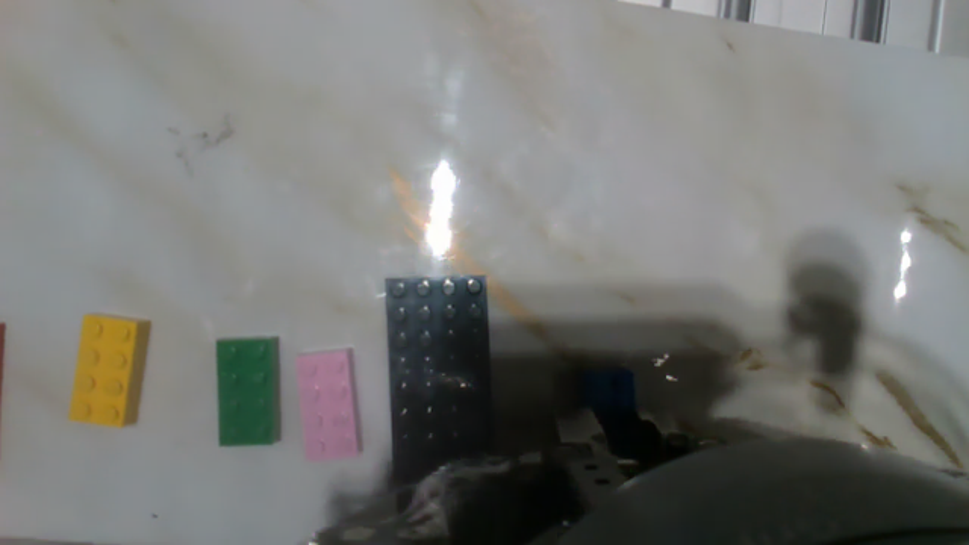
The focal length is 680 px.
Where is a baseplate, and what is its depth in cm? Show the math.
Position in the image: (439, 350)
Endpoints: (436, 280), (444, 463)
Apparent span = √((444 − 436)² + (463 − 280)²) = 183 px
Real span ≈ 5.8 cm
Distance = focal length × real span ÷ apparent span = 680 × 5.8 ÷ 183 = 21.6 cm
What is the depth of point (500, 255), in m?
0.220
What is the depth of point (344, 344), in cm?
21.7
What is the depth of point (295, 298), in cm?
21.6
